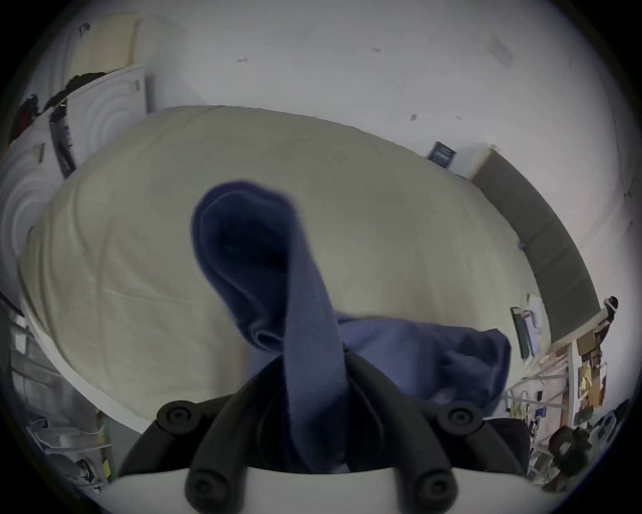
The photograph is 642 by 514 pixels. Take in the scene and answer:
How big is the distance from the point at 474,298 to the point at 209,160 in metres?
0.676

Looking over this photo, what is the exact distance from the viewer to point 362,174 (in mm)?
470

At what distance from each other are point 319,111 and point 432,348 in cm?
109.8

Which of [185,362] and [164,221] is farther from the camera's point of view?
[164,221]

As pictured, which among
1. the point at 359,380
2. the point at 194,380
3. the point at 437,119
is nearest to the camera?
the point at 359,380

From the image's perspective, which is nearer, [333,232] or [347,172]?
[333,232]

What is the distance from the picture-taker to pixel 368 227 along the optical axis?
35.0cm

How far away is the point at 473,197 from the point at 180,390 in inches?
47.37

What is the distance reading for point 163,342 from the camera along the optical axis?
0.152m

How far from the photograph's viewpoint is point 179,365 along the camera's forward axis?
0.481 feet

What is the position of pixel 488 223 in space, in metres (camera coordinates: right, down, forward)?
(0.744, -0.155, 0.624)

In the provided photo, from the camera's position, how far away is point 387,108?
78.3 centimetres

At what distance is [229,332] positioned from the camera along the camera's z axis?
7.40 inches

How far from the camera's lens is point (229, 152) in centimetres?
37.2

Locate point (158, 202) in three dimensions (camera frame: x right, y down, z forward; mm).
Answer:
(-287, -97, 245)

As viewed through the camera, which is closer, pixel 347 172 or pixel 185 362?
pixel 185 362

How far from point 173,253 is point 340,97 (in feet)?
3.385

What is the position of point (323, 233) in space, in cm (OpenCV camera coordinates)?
(0.3, -3.9, 30.7)

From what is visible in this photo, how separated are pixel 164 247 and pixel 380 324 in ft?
1.053

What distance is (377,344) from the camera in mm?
214

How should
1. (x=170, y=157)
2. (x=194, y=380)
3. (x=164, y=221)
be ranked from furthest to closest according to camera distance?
(x=170, y=157) → (x=164, y=221) → (x=194, y=380)

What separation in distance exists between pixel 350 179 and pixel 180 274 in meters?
0.402

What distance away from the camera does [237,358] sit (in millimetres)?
175
